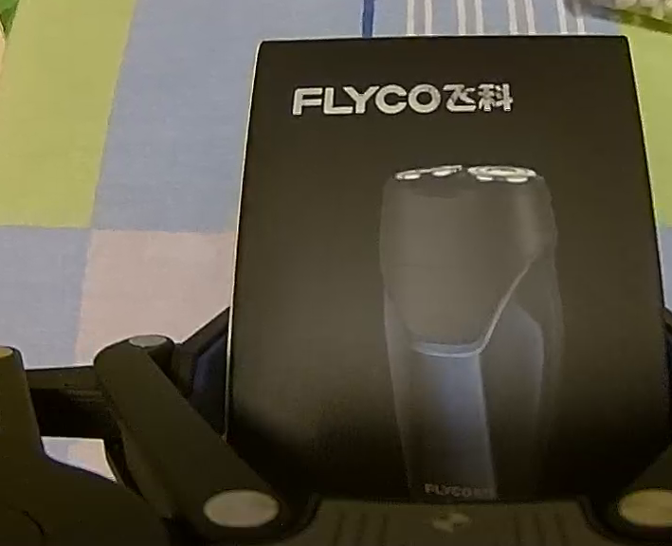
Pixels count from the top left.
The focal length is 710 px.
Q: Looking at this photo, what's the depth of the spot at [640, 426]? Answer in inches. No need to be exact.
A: 4 in
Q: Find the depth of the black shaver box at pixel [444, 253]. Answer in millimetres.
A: 114 mm
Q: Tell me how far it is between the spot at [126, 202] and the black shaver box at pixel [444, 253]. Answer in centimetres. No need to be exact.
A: 10 cm
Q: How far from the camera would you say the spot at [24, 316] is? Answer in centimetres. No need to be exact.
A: 18 cm
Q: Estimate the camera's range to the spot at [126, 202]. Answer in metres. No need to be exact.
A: 0.19 m
